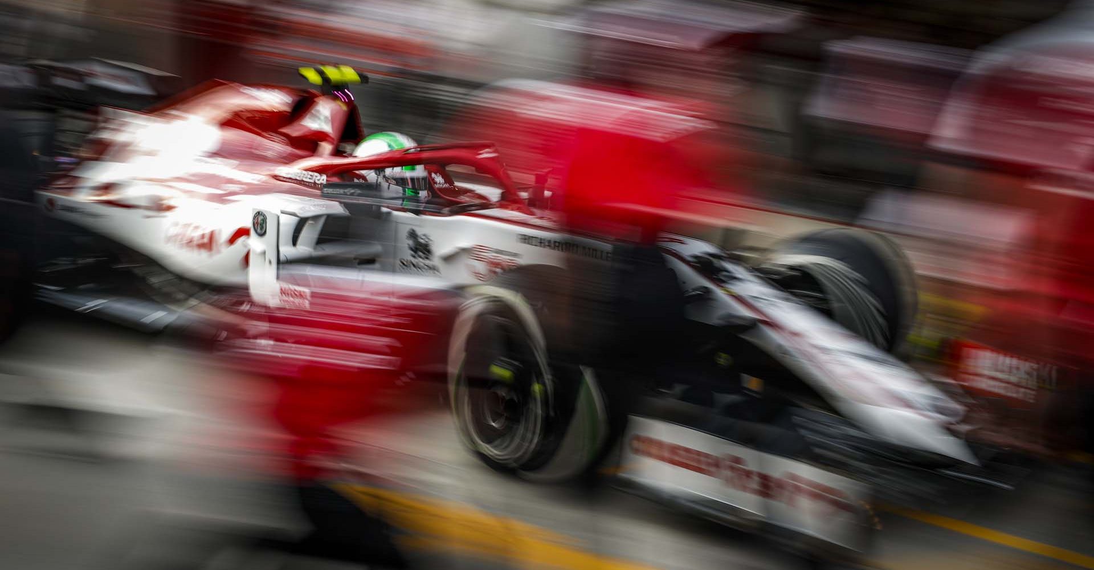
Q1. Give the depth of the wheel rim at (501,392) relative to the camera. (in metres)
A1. Its depth is about 4.764 metres.

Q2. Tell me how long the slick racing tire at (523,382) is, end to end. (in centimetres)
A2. Roughly 66.0 centimetres.

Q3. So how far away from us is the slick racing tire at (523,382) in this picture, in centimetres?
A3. 468.7 centimetres.

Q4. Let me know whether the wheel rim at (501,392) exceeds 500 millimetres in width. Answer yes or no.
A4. No.

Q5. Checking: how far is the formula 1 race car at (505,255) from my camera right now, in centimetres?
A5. Close to 531.2 centimetres.

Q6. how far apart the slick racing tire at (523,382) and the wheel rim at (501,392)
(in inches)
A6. I'd say 4.4 inches.

